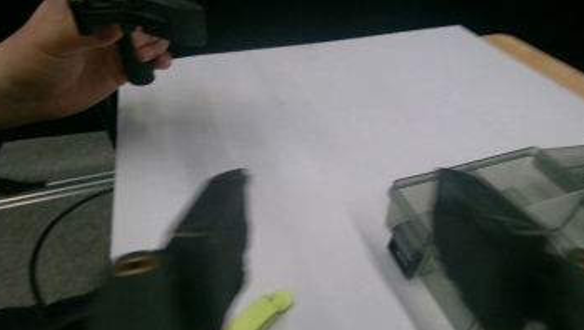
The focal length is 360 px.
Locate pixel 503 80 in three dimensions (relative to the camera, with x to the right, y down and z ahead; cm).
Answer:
(25.8, -10.3, 43.2)

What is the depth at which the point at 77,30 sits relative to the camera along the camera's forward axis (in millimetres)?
224

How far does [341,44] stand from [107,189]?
106.2cm

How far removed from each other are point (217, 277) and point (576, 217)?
27.8 cm

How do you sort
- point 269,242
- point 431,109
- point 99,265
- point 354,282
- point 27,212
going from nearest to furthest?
point 354,282
point 269,242
point 431,109
point 99,265
point 27,212

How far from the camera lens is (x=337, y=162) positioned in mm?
320

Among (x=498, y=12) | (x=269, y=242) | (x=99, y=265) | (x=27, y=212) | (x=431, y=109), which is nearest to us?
(x=269, y=242)

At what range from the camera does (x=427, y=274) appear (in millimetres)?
218

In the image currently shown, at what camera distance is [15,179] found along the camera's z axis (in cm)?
126.9

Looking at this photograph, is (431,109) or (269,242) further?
(431,109)

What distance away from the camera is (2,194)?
1214 millimetres

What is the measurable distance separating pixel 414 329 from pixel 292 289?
0.08 metres

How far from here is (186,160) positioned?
0.32 m

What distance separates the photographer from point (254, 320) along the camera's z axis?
0.660 ft

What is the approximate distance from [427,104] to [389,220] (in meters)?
0.19

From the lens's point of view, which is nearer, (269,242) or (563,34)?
(269,242)

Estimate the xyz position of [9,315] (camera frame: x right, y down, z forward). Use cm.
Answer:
(-24.4, 13.1, 31.8)

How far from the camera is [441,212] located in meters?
0.09

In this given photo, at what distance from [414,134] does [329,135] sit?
0.08 meters

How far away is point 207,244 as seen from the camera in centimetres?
7.1

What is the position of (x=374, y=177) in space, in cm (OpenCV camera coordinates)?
(7.0, 1.1, 30.5)

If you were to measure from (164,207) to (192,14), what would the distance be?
145mm
